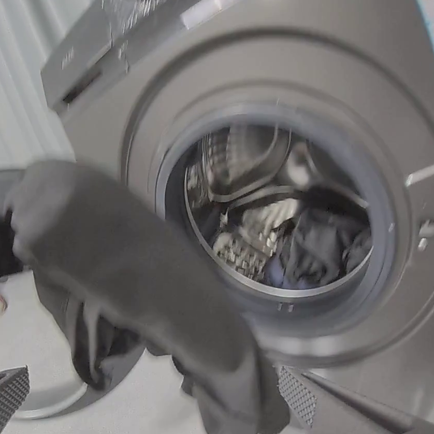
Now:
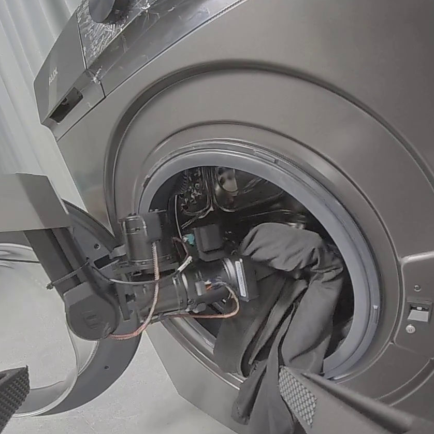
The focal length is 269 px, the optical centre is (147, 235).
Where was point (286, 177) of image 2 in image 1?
[306, 120]
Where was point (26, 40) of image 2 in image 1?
[7, 50]
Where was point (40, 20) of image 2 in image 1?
[24, 29]
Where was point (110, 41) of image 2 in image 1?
[140, 18]
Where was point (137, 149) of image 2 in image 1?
[158, 118]
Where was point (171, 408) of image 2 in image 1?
[182, 405]
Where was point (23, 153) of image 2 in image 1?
[0, 167]
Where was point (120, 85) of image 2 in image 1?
[147, 57]
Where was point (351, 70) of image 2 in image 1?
[354, 31]
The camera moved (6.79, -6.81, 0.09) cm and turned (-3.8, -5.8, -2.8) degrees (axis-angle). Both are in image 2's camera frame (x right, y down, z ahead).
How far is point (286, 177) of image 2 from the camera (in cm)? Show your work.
In image 1: (306, 120)
Lens distortion: too large to triangulate
Estimated depth ≈ 19.4 cm
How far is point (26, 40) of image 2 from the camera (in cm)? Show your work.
In image 1: (7, 50)
Lens distortion: too large to triangulate
Estimated depth ≈ 123.8 cm
